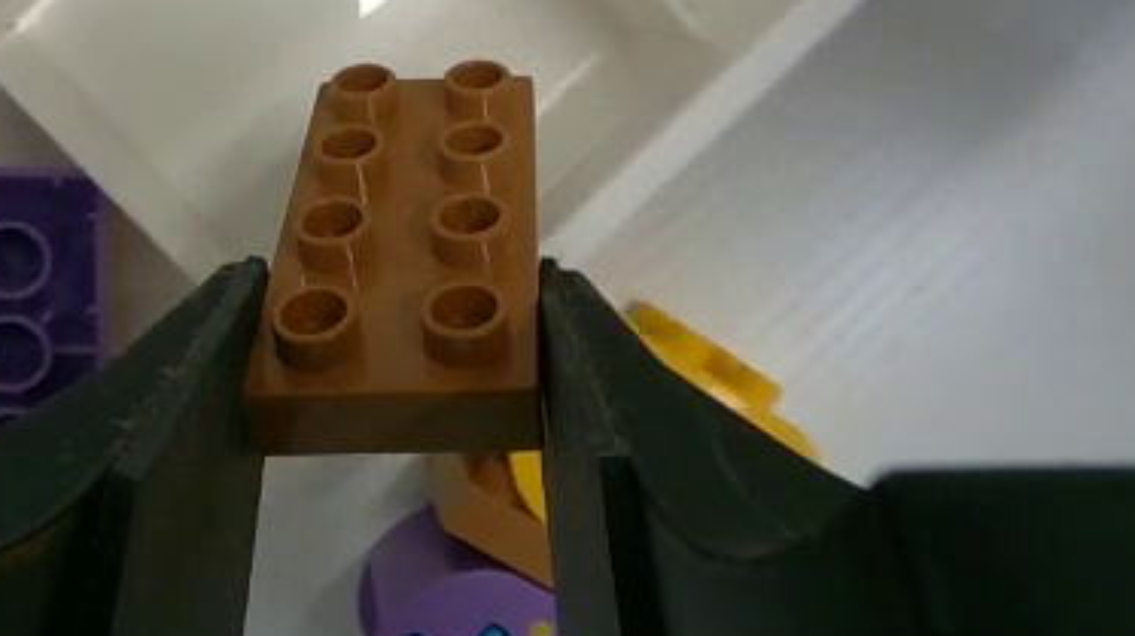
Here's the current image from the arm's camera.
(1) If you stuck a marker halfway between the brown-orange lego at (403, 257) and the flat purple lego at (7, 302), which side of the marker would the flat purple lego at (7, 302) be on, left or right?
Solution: left
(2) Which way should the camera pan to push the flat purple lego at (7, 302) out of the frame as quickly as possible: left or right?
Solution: right
